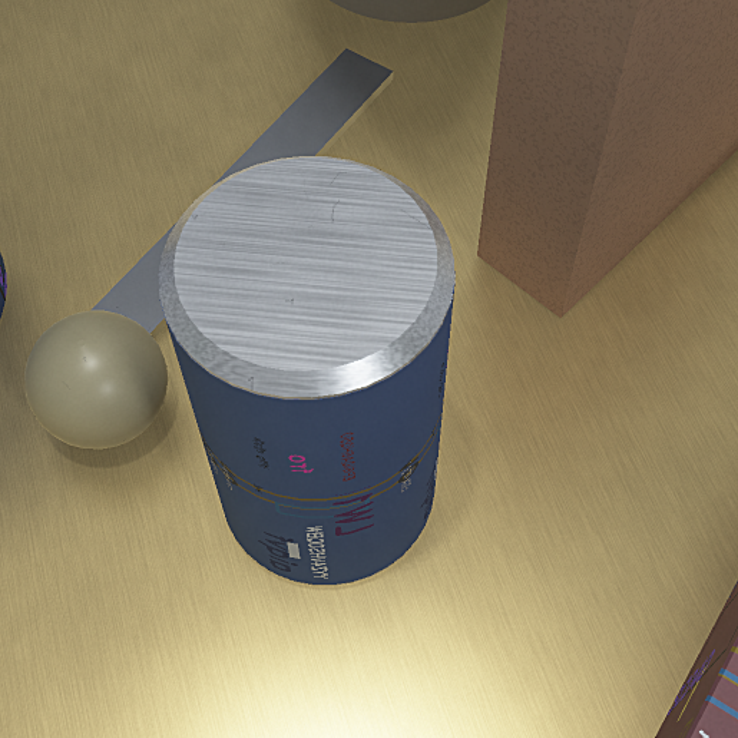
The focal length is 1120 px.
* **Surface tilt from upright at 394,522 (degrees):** 0
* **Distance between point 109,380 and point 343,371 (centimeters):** 11.8
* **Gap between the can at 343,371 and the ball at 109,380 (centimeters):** 2.2
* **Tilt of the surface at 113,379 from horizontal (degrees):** 39
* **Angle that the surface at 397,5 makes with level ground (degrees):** 85
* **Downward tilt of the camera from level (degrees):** 59
